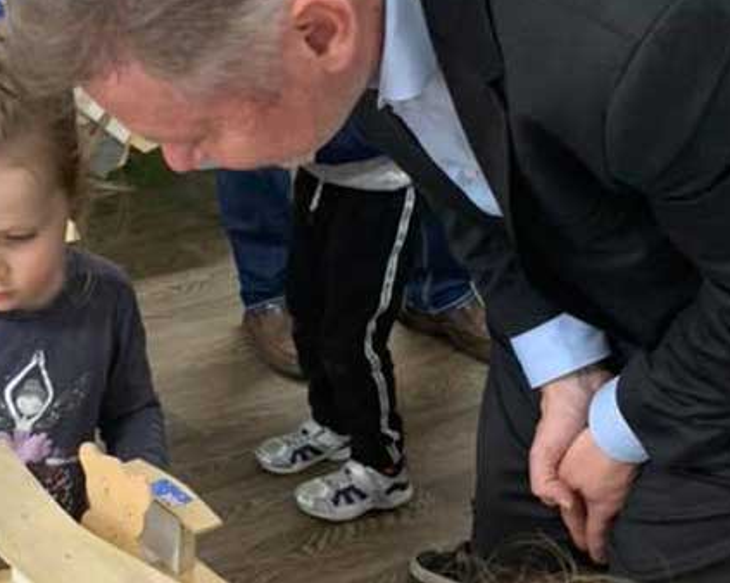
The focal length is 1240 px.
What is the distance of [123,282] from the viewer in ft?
4.24

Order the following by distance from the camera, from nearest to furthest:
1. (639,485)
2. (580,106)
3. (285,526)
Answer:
(580,106), (639,485), (285,526)

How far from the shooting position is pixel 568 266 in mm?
1134

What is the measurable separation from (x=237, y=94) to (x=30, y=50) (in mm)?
159

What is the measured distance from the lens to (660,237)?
108cm

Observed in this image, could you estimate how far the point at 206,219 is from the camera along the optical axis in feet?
11.1

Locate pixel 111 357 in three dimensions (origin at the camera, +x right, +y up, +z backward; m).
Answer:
(-0.26, -0.07, -1.28)

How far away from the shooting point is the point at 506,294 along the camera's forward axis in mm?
1295

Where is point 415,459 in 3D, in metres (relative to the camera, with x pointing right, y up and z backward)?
(0.10, -0.33, -2.47)

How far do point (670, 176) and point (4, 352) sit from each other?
0.67 m

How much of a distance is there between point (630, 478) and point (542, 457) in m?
0.10

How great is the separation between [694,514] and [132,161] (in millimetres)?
2641

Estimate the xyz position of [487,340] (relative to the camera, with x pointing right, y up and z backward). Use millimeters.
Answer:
(270, -108, -2802)

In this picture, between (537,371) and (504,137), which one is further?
(537,371)

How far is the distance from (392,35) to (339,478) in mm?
1462

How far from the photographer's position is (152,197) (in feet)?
11.4

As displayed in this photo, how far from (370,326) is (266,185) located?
698mm

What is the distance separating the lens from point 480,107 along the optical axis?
0.95 m

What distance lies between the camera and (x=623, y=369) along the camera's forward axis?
1.22 metres

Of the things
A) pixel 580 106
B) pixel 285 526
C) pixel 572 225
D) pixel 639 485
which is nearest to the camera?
pixel 580 106

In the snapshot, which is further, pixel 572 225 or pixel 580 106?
pixel 572 225

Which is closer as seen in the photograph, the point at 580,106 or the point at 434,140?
the point at 580,106

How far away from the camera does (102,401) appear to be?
1.29m
